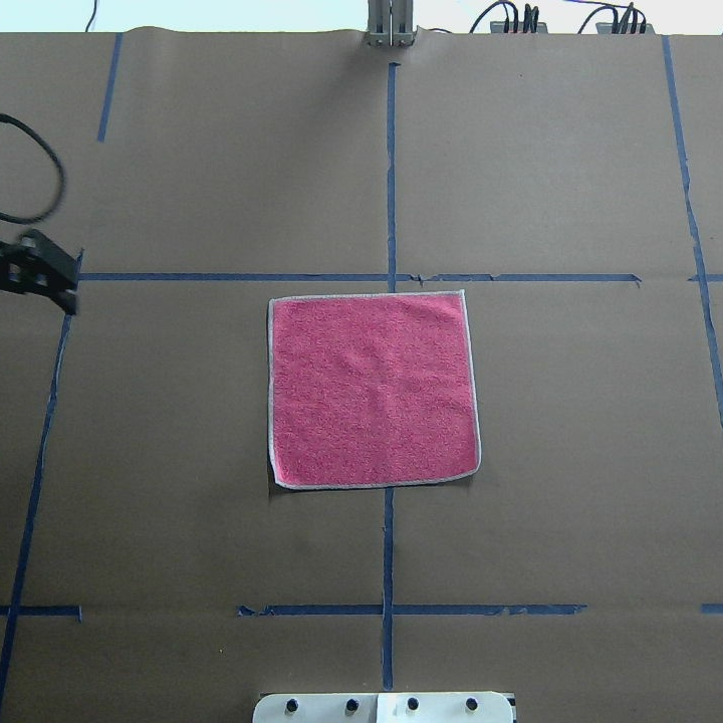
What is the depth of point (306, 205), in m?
0.933
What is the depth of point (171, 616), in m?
0.753
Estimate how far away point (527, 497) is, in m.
0.796
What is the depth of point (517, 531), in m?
0.789
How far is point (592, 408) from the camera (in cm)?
83.6
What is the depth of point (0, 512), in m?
0.789
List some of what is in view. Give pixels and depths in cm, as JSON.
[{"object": "grey metal post", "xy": [391, 23], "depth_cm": 99.1}]
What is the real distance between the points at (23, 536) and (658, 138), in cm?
94.6
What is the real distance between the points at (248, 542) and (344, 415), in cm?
17.9
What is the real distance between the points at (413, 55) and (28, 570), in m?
0.834
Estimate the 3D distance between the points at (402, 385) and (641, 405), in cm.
28.7
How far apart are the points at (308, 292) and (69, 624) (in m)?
0.457
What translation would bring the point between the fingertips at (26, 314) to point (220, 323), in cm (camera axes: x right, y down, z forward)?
13.4, -0.2, 19.7
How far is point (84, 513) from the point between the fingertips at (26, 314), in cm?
24.4
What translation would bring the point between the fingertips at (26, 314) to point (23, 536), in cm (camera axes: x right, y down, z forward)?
-5.8, 23.9, 10.2
